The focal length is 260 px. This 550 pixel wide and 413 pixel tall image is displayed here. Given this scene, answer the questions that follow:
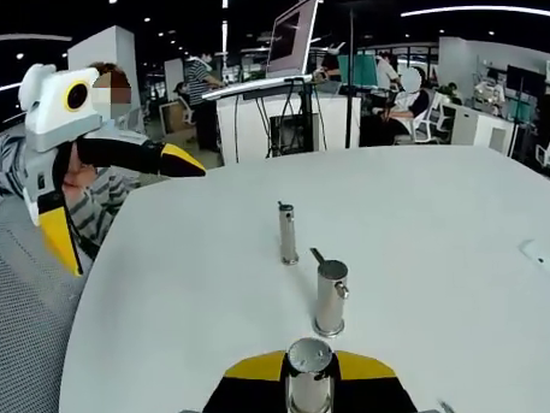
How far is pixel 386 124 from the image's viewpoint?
85.14 inches

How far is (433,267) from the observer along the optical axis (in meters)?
0.227

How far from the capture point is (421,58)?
13.525 feet

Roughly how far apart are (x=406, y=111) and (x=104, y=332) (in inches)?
102.49

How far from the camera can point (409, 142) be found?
2.154 meters

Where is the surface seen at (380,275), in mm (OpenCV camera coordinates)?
(104, 66, 228)

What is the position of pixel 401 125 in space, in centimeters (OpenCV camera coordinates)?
(116.6, -80.1, 212.4)

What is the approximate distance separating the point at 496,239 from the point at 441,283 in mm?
155

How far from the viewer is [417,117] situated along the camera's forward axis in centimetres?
208.7

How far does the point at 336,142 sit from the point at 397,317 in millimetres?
2014

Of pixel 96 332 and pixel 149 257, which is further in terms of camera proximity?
pixel 149 257

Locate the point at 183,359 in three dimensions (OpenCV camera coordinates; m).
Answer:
(-0.075, 0.117, 0.165)

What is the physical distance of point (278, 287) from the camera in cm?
22.8

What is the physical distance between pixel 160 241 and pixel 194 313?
0.467ft

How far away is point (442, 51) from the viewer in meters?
3.873

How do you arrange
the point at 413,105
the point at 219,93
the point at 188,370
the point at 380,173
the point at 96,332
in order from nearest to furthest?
the point at 188,370
the point at 96,332
the point at 380,173
the point at 219,93
the point at 413,105

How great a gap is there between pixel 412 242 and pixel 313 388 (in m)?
0.225

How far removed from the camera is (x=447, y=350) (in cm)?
14.2

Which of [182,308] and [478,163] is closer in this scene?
[182,308]

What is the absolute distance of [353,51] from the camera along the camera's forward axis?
4.867 feet

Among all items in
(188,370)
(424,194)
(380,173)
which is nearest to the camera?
(188,370)

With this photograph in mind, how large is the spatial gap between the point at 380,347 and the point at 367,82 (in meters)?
1.772

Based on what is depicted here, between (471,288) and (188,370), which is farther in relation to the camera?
(471,288)
